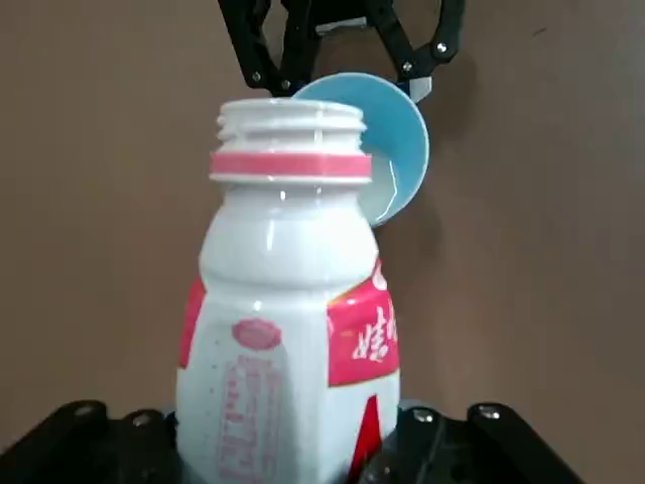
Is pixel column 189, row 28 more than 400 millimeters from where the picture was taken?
No.
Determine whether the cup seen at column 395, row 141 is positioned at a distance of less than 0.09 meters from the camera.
No.
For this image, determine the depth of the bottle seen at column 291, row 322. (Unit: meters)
The camera is 0.082 meters from the bottle seen at column 291, row 322.
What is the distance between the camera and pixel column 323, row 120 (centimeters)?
The depth is 8.5 centimeters.
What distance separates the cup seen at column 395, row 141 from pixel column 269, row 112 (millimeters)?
About 124 millimeters.
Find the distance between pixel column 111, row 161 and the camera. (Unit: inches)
I'd estimate 11.2 inches.
